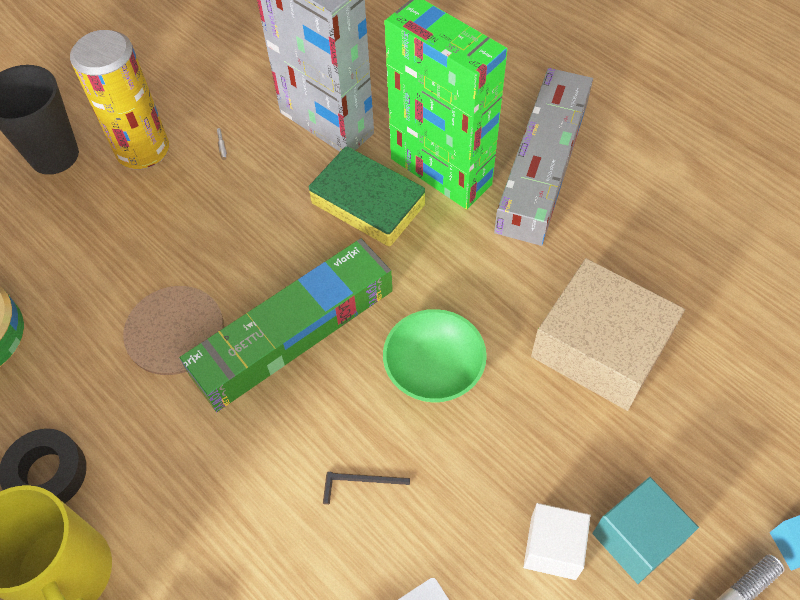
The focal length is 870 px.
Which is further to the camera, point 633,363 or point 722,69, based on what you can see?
point 722,69

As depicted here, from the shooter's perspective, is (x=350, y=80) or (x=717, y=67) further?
(x=717, y=67)

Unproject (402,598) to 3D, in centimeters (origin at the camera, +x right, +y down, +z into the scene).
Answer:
(0.2, 21.8, 63.3)

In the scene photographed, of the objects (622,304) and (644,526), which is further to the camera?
(622,304)

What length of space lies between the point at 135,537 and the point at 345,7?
1.472 feet

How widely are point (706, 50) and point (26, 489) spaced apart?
763mm

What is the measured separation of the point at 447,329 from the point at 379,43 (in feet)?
1.175

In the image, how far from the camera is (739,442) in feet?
2.257

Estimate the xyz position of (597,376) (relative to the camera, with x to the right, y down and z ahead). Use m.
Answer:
(0.157, 0.061, 0.688)

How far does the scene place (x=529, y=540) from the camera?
2.068 feet

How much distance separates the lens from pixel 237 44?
36.42 inches

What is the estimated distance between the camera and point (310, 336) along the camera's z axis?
2.373 feet

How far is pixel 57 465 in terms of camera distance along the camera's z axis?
0.691m

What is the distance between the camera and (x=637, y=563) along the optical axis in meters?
0.610

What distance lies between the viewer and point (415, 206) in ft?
2.594

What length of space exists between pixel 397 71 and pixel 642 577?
1.451 ft

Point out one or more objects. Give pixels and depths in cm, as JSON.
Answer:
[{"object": "box", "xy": [606, 333], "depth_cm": 68.4}]

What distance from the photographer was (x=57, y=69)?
91.2 cm
